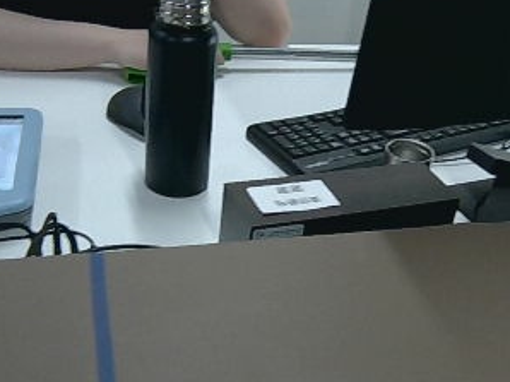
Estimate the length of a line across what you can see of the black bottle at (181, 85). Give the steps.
Actual size ≈ 6.6 cm
Endpoints: (148, 83), (213, 87)
Apparent size = √((213 − 148)² + (87 − 83)²) = 65 px
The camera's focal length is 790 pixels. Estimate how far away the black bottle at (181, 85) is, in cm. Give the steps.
Distance from the camera = focal length × actual size / apparent size = 790 × 6.6 / 65 = 80.2 cm
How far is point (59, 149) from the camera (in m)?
0.916
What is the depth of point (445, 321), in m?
0.572
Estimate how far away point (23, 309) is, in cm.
52.7
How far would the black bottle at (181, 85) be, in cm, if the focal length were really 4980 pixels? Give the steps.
Distance from the camera = focal length × actual size / apparent size = 4980 × 6.6 / 65 = 505.7 cm
